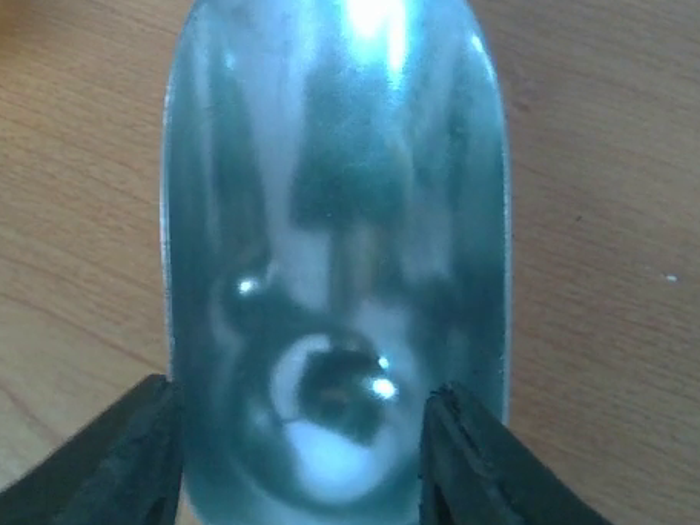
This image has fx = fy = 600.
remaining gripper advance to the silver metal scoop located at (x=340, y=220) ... 0.023 m
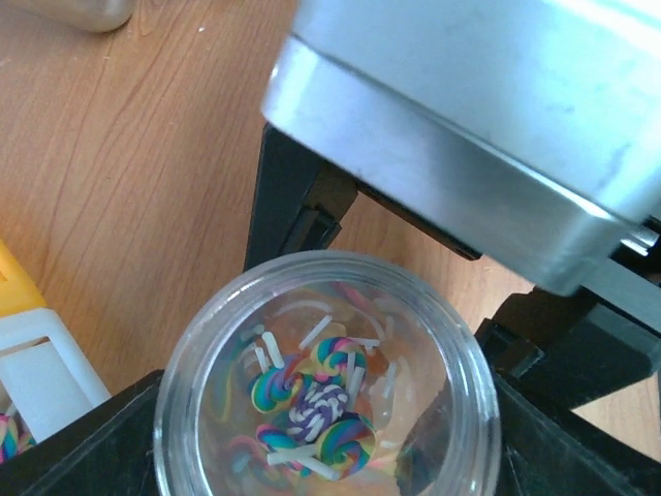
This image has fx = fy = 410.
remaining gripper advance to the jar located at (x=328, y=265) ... 0.010 m
